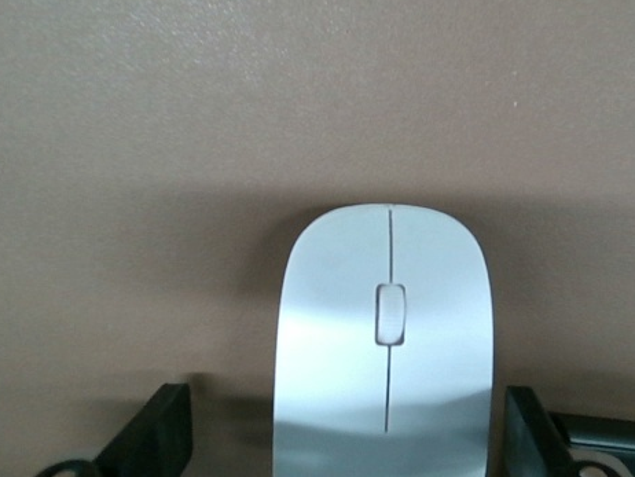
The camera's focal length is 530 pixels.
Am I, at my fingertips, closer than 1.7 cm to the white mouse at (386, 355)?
No

